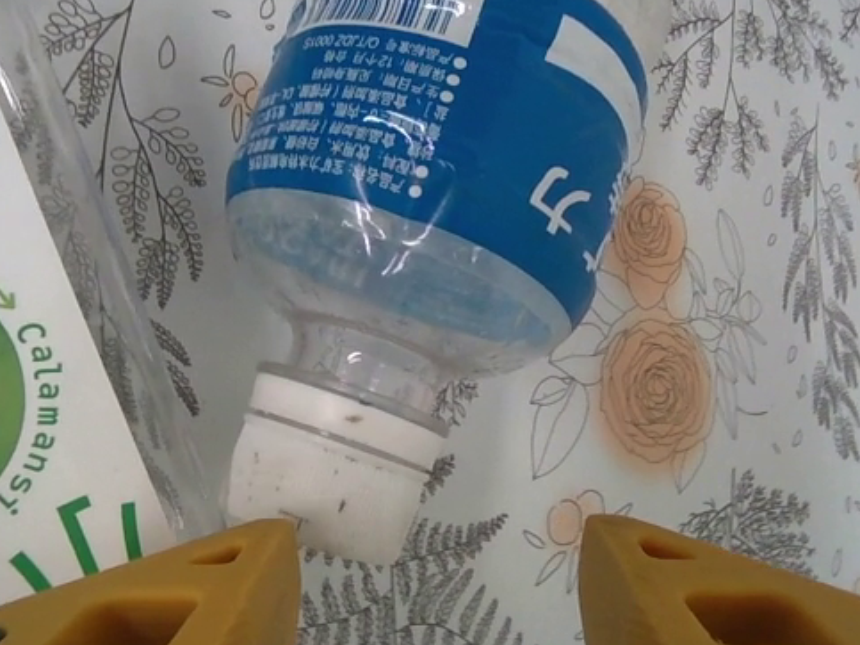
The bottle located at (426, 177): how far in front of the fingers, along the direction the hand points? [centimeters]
2.0 centimeters or so.
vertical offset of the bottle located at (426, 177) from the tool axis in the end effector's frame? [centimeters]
It's 4.5 centimeters up.
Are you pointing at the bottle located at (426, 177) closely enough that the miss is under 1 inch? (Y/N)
N.
